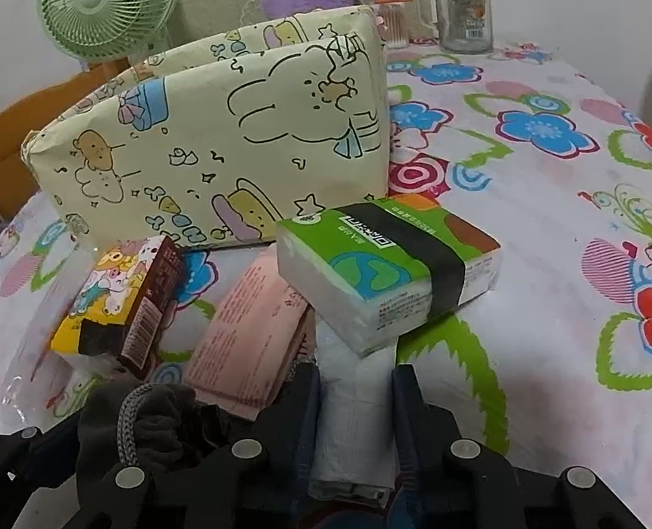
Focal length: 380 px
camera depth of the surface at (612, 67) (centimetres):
49.4
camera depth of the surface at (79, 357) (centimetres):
14.4
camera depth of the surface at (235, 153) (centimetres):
15.7
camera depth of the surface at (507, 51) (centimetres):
42.5
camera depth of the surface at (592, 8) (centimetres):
43.1
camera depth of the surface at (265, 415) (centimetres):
9.0
